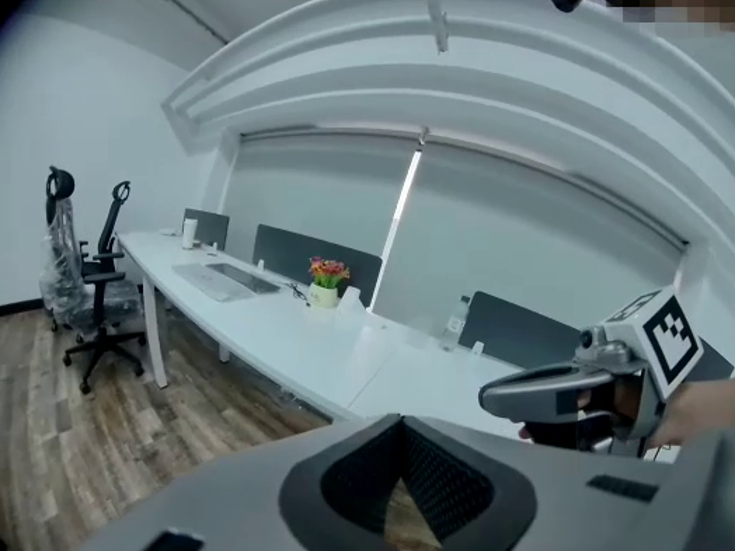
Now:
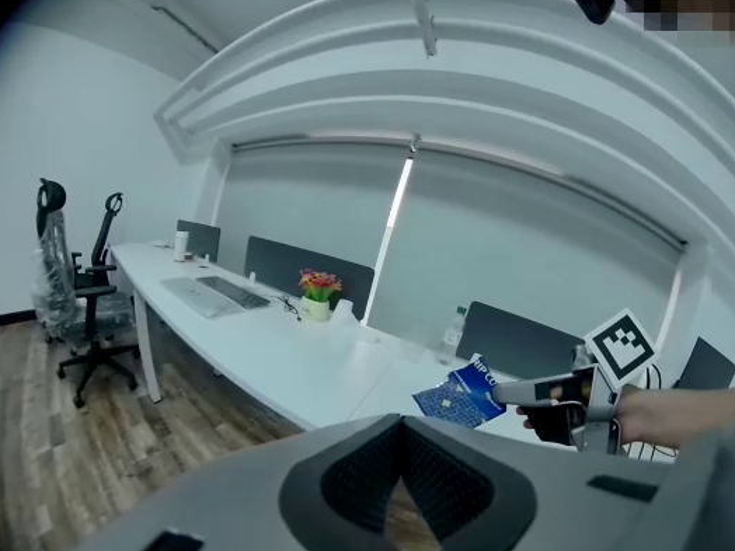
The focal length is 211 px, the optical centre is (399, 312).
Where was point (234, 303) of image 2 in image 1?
[246, 288]
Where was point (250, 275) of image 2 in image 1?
[258, 263]
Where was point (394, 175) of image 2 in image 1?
[402, 168]
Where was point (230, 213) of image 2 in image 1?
[238, 202]
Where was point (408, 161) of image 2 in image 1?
[417, 154]
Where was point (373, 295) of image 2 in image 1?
[380, 283]
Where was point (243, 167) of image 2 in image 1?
[251, 156]
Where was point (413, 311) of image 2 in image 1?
[417, 301]
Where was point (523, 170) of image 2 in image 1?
[530, 165]
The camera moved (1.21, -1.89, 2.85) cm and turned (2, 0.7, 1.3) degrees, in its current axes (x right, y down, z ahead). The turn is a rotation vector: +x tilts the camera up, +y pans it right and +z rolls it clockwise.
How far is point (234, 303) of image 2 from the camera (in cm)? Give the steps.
Match in image 1: (246, 288)
Lens distortion: too large to triangulate
Depth ≈ 65.9 cm
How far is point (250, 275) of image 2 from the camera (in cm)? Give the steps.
Match in image 1: (258, 263)
Lens distortion: too large to triangulate
Depth ≈ 103.3 cm
